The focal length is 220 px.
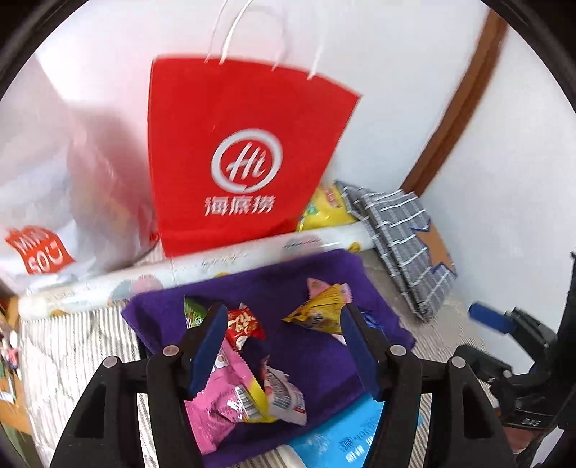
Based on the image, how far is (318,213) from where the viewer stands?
40.0 cm

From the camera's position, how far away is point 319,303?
25.0 centimetres

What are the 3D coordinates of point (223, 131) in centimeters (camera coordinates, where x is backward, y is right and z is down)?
(-19.8, -6.2, -12.1)

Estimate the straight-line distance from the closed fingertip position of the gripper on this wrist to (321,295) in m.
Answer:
0.14

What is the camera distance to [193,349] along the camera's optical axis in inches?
2.90

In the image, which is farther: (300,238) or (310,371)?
(300,238)

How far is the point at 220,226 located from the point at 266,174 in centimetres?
9.9

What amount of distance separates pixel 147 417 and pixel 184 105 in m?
0.32

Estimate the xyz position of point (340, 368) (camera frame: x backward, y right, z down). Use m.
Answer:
(-0.257, 0.074, 0.156)

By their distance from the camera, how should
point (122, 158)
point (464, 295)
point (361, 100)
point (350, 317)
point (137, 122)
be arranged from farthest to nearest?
point (464, 295) → point (361, 100) → point (122, 158) → point (137, 122) → point (350, 317)

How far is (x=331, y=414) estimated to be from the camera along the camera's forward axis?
0.18m

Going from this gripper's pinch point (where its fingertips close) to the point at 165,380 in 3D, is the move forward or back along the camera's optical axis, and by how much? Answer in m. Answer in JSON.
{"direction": "back", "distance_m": 0.075}

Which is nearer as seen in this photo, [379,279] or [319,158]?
[319,158]

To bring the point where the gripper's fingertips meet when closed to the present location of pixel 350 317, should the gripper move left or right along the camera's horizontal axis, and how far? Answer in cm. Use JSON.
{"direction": "right", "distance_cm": 3.2}

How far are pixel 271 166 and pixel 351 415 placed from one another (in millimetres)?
295

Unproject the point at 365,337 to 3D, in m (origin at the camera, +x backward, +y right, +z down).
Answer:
(-0.083, 0.034, 0.036)

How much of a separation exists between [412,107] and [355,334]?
1.789 ft

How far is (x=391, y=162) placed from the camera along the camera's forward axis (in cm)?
51.9

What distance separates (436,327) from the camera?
35.1 cm

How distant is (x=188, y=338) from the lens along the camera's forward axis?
0.263 ft

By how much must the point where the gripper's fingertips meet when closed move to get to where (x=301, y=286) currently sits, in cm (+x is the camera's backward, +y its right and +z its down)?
(-19.3, 2.6, 1.8)

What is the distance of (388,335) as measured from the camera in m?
0.28

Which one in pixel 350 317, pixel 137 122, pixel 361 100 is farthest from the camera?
pixel 361 100

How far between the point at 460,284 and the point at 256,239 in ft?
2.04

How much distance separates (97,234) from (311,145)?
10.88 inches

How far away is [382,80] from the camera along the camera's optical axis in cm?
30.1

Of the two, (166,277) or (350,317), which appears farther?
(166,277)
